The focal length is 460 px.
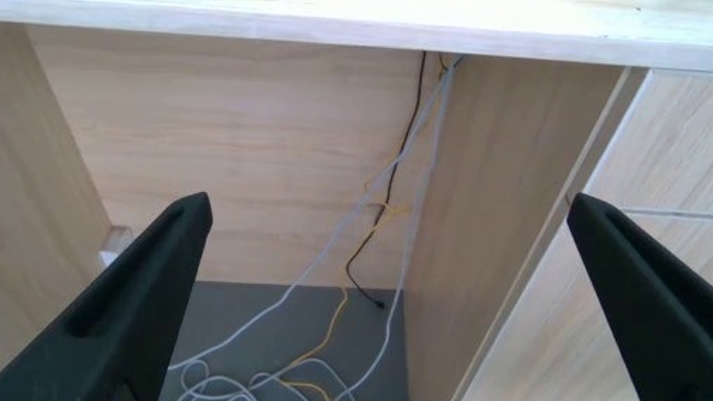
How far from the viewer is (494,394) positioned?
657mm

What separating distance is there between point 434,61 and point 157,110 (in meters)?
0.545

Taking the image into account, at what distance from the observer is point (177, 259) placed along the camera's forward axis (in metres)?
0.108

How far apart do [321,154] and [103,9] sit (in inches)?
29.03

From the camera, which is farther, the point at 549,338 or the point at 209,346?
the point at 209,346

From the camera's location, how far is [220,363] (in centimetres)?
114.9

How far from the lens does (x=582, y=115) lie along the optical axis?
0.374m

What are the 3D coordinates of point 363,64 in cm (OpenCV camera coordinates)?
(1.4, -24.4, 86.6)

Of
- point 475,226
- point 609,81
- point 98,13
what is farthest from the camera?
point 475,226

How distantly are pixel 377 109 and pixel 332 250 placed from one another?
0.431m

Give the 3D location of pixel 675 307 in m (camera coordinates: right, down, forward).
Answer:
(0.062, 0.021, 0.090)

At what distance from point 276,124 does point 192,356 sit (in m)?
0.623

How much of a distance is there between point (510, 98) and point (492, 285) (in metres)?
0.223

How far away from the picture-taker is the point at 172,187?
1090 mm

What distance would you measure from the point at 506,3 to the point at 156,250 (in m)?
0.294

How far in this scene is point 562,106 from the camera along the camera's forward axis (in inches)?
16.32

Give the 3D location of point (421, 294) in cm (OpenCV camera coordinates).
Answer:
(14.4, 20.7, 103.0)

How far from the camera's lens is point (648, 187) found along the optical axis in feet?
1.216

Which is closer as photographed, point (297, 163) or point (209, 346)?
point (297, 163)

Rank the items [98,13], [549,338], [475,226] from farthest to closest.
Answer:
1. [475,226]
2. [549,338]
3. [98,13]

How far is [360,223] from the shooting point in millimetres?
1143

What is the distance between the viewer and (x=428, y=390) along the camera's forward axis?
89.9 cm

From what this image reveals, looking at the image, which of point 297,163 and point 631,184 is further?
point 297,163
